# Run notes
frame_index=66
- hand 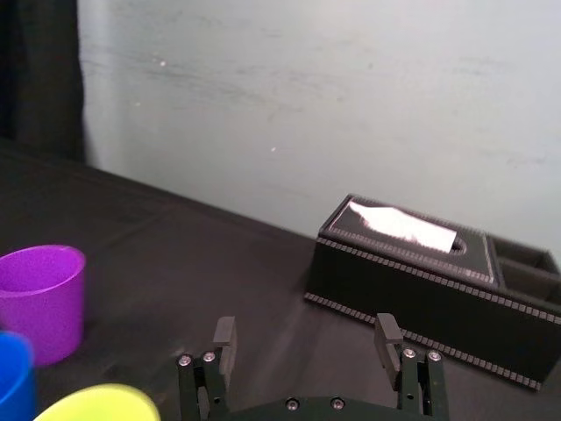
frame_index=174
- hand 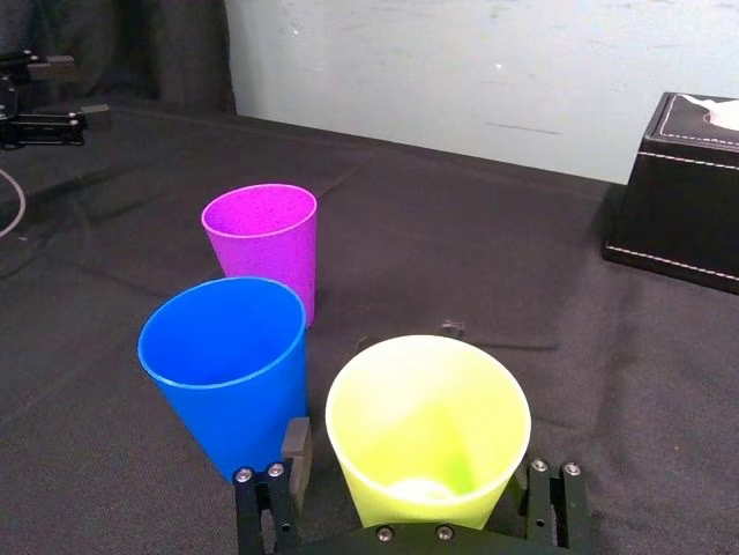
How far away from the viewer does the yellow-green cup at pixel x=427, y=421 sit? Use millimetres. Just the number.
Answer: 178
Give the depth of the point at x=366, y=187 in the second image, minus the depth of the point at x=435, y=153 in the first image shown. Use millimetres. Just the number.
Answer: -202
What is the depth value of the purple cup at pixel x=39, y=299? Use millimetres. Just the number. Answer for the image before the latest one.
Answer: 241
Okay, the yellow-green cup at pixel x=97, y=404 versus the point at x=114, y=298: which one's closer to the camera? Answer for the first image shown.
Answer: yellow-green cup at pixel x=97, y=404
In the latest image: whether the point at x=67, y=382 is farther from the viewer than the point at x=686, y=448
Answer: yep
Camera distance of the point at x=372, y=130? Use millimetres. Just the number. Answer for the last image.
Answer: 882
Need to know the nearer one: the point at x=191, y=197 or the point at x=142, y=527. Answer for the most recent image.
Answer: point at x=142, y=527
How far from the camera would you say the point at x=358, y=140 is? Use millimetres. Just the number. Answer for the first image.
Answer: 709
